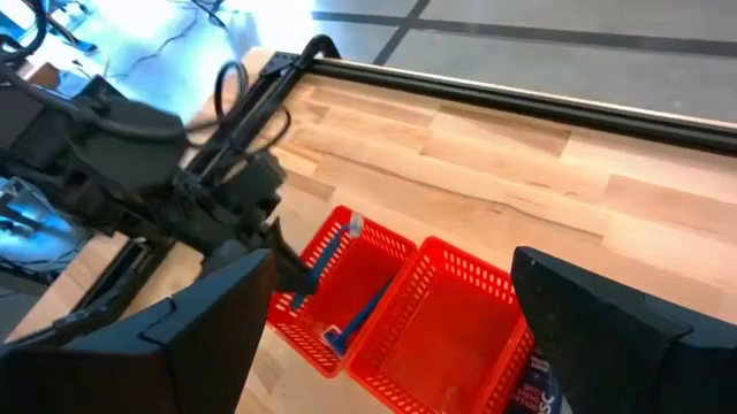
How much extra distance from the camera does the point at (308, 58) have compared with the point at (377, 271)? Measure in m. Roughly 0.22 m.
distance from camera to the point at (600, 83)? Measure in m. Roughly 1.46 m.
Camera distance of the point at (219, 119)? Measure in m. Roughly 0.68 m.
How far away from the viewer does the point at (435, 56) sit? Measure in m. Roughly 1.88 m.
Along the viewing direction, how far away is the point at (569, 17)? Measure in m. Roughly 1.67 m.
